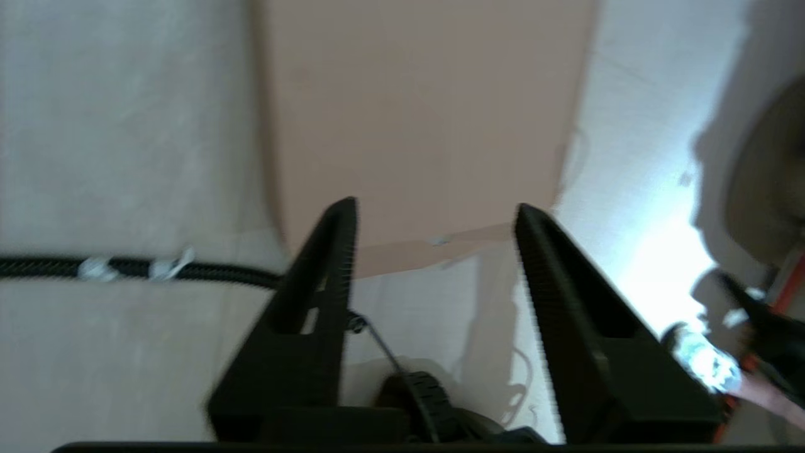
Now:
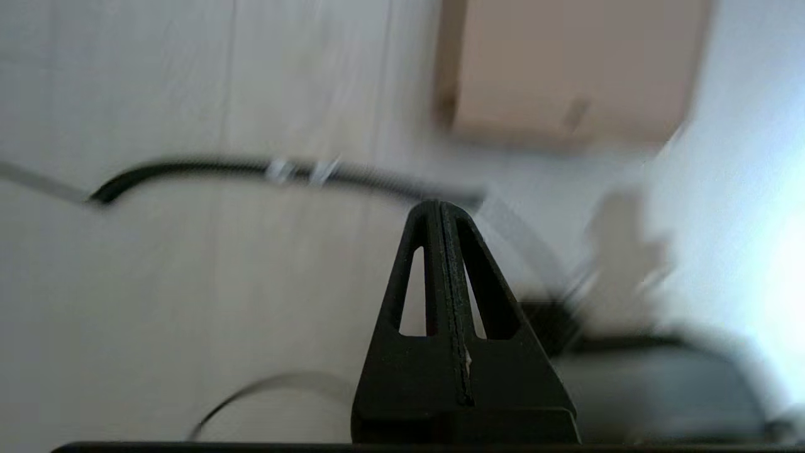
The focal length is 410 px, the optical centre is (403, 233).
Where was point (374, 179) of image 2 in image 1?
[230, 271]
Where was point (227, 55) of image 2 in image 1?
out of view
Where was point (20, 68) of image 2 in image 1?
out of view
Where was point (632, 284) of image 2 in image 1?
[500, 335]
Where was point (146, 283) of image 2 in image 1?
out of view
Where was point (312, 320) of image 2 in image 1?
[158, 429]
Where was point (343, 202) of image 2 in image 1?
[190, 300]
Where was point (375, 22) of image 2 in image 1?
[225, 75]
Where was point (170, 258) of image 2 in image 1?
out of view
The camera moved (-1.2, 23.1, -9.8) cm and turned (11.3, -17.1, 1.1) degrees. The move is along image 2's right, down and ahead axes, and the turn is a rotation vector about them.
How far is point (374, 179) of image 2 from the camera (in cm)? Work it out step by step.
Match in image 1: (230, 271)
Lens distortion: small
Without the rotation = (230, 271) rotated by (-11.3, 17.1, -1.1) degrees = (360, 352)
Disparity in y = 352 − 179 = 173 px
Pixels from centre = 352 − 233 = 119 px
Depth = (focal length × move down − pixels from centre × move ahead) / disparity = (410 × 23.1 − 119 × (-9.8)) / 173 = (9471 − (-1166.2)) / 173 = 10637.2 / 173 = 61.5 cm
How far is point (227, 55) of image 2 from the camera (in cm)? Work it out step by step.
Match in image 1: out of view, so can't triangulate
Depth ≈ 56.3 cm
